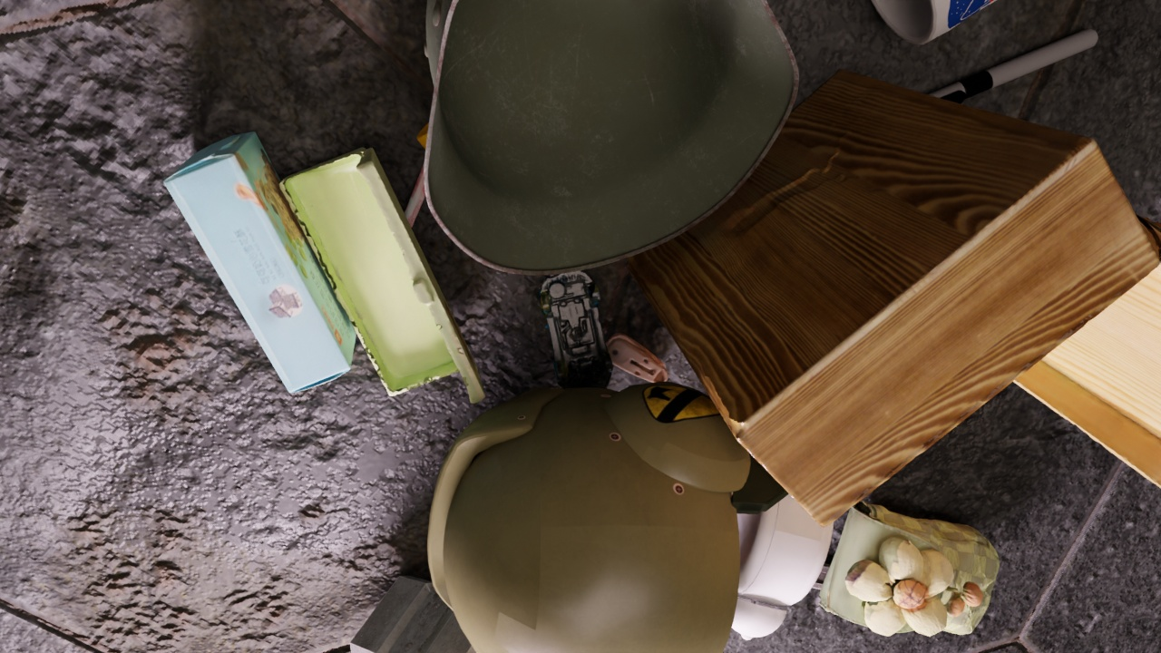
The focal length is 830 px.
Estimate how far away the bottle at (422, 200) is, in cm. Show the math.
Opposite edges: (424, 125), (565, 274)
Real size ≈ 15.1 cm
Size in pixels = √((565 - 424)² + (274 - 125)²) = 205 px
Distance from the camera = focal length · real size / size in pixels = 830 · 15.1 / 205 = 61.1 cm
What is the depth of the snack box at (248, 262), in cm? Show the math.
Opposite edges: (205, 149), (324, 384)
Real size ≈ 18.7 cm
Size in pixels = √((324 - 205)² + (384 - 149)²) = 263 px
Distance from the camera = focal length · real size / size in pixels = 830 · 18.7 / 263 = 59.0 cm
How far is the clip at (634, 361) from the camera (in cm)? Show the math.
Opposite edges: (606, 342), (668, 379)
Real size ≈ 6.1 cm
Size in pixels = √((668 - 606)² + (379 - 342)²) = 72 px
Distance from the camera = focal length · real size / size in pixels = 830 · 6.1 / 72 = 70.3 cm
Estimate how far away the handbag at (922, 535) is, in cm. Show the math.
Opposite edges: (832, 556), (991, 594)
Real size ≈ 15.5 cm
Size in pixels = √((991 - 832)² + (594 - 556)²) = 163 px
Distance from the camera = focal length · real size / size in pixels = 830 · 15.5 / 163 = 78.9 cm
